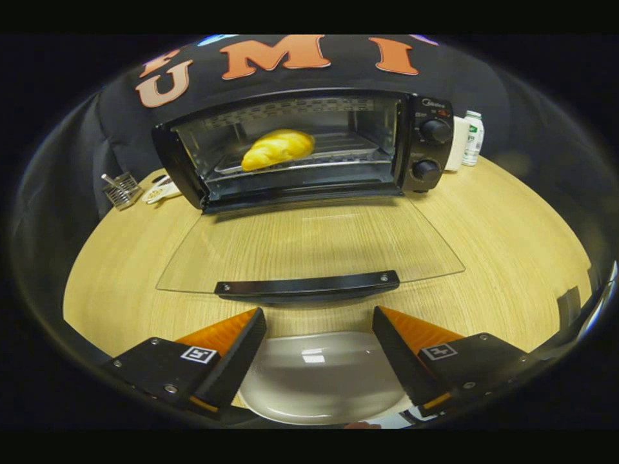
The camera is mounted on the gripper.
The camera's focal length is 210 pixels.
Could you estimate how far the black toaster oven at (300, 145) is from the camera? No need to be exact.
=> Close to 23 cm.
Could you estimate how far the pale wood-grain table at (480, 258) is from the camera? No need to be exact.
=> Close to 19 cm.
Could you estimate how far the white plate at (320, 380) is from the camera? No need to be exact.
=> Close to 12 cm.
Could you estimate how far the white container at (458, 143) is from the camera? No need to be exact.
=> Close to 30 cm.
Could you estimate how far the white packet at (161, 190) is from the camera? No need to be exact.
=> Close to 40 cm.
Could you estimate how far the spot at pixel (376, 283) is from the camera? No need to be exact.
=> Close to 15 cm.
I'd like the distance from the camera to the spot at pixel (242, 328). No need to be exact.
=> It's 12 cm away.
